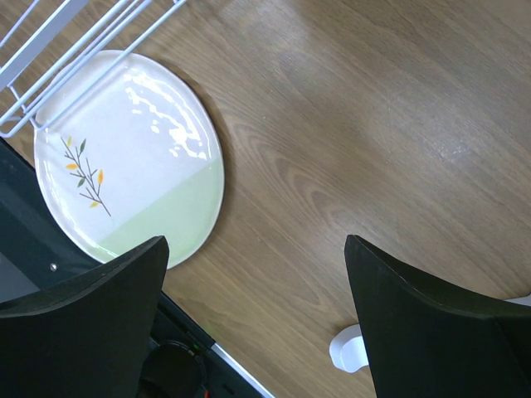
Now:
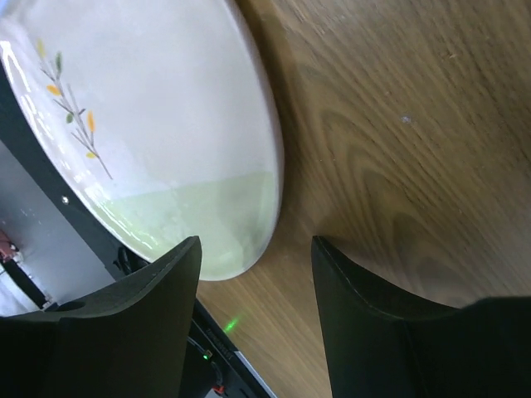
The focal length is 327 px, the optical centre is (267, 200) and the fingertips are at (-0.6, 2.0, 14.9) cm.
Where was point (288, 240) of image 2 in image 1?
[232, 204]
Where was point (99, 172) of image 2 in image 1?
[100, 215]
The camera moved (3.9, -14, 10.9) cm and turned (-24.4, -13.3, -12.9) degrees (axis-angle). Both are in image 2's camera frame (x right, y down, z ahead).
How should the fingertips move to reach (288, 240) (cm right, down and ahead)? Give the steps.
Same point in image 1: (232, 204)
Lens distortion: small
Without the rotation = (232, 204) rotated by (24.4, 13.3, 12.9) degrees = (326, 57)
Shift in y = 57 - 240 = -183 px
Pixels from centre = 57 - 200 = -143 px
Depth = (focal length × move down - pixels from centre × move ahead) / shift = (327 × (-14) - (-143) × 10.9) / (-183) = (-4578 - (-1558.7)) / (-183) = -3019.3 / (-183) = 16.5 cm
Right of the camera = (x - centre x) × depth / focal length = (288 - 267) × 16.5 / 327 = 1.1 cm
Down from the camera = (y - centre y) × depth / focal length = (240 - 200) × 16.5 / 327 = 2.0 cm
From the fingertips = (right, down, depth) - fingertips = (1.1, 2.0, 16.5) - (-0.6, 2.0, 14.9) = (1.7, 0.0, 1.6) cm
Is that point where the fingertips would close? maybe
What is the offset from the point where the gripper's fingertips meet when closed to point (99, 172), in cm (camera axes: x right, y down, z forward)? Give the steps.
Same point in image 1: (100, 215)
Lens distortion: small
Without the rotation = (100, 215) rotated by (24.4, 13.3, 12.9) degrees = (193, 44)
Shift in y = 44 - 172 = -128 px
Pixels from centre = 44 - 200 = -156 px
Depth = (focal length × move down - pixels from centre × move ahead) / shift = (327 × (-14) - (-156) × 10.9) / (-128) = (-4578 - (-1700.4)) / (-128) = -2877.6 / (-128) = 22.5 cm
Right of the camera ≈ -11.7 cm
Down from the camera ≈ -2.0 cm
From the fingertips = (right, down, depth) - fingertips = (-11.7, -2.0, 22.5) - (-0.6, 2.0, 14.9) = (-11.1, -4.0, 7.6) cm
Is that point where the fingertips would close? no
